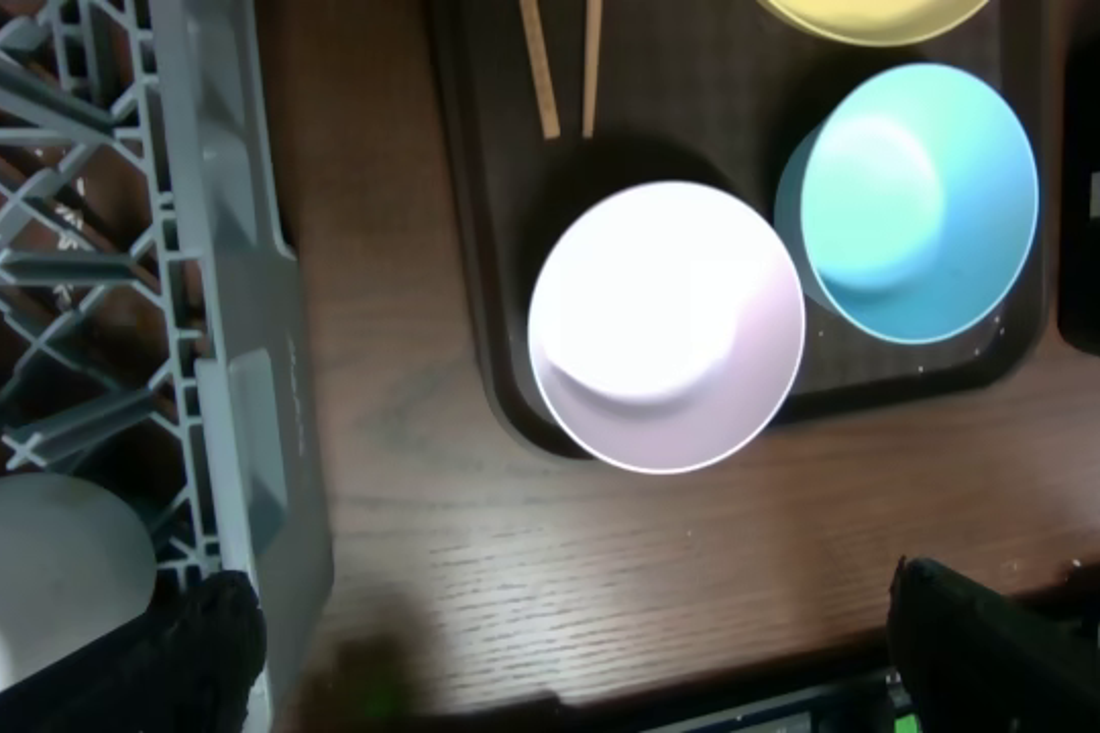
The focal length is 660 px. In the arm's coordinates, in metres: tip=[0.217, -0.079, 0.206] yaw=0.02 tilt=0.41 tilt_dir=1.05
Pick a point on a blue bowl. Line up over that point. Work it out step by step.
Blue bowl: pixel (917, 194)
Where the gripper would land: (459, 389)
Offset right in the picture: about 0.230 m
Offset up in the picture: about 0.096 m
Picture right, in the arm's axes = (cos(yaw), sin(yaw)) = (cos(0.02), sin(0.02)) = (1.000, 0.020)
Picture up, in the arm's axes = (-sin(yaw), cos(yaw)) = (-0.020, 1.000)
Move = offset right * picture right + offset up * picture up = 0.230 * (1.000, 0.020) + 0.096 * (-0.020, 1.000) = (0.228, 0.101) m
Target = tip + move = (0.217, -0.079) + (0.228, 0.101) = (0.445, 0.022) m
Length of the move = sqrt(0.228^2 + 0.101^2) = 0.249 m
Lined up before moving (within 0.02 m)? 0.249 >= 0.02, so no
